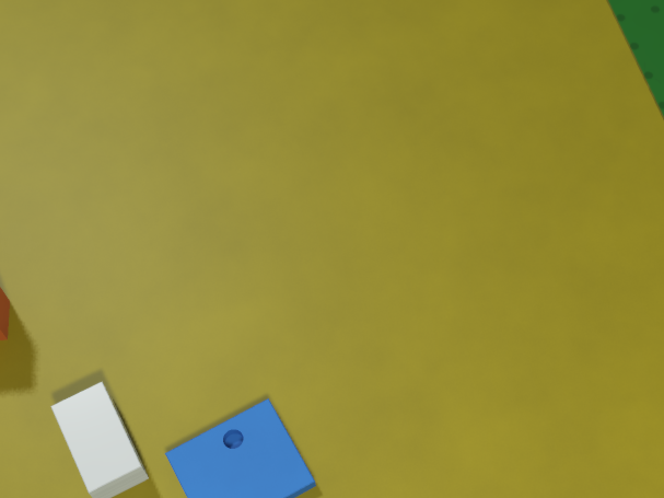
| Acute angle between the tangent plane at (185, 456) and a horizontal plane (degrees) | 0° |
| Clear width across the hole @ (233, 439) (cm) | 1 cm |
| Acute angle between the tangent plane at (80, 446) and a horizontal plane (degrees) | 0° |
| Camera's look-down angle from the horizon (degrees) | 62° |
